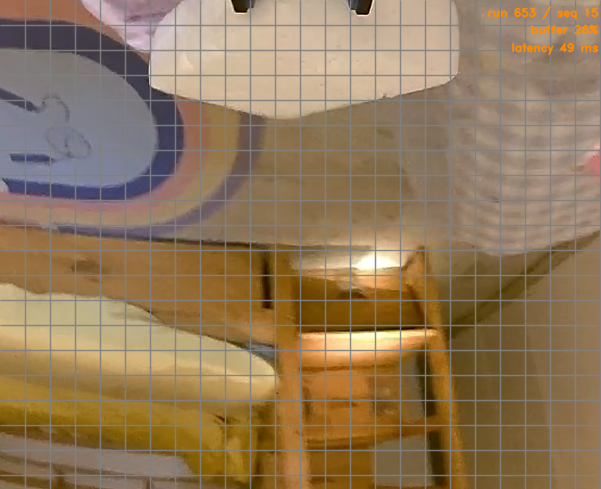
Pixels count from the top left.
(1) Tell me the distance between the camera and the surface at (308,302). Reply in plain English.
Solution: The surface at (308,302) appears at a camera distance of 4.8 ft.
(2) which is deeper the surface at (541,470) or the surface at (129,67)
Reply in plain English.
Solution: Comparing the surface at (541,470) with the surface at (129,67), the object at greater depth is the surface at (541,470).
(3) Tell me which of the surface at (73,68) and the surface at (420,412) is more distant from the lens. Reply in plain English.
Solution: Of the surface at (73,68) and the surface at (420,412), the more distant from the viewpoint is the surface at (420,412).
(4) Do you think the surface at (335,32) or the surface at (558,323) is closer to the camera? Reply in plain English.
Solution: Of the surface at (335,32) and the surface at (558,323), the one in front from the camera's view is the surface at (335,32).
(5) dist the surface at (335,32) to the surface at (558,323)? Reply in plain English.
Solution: The actual distance between the surface at (335,32) and the surface at (558,323) is close to 6.1 ft.
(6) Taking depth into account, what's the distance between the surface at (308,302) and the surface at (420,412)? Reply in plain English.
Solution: The vector from the surface at (308,302) to the surface at (420,412) has a length of 5.1 ft.
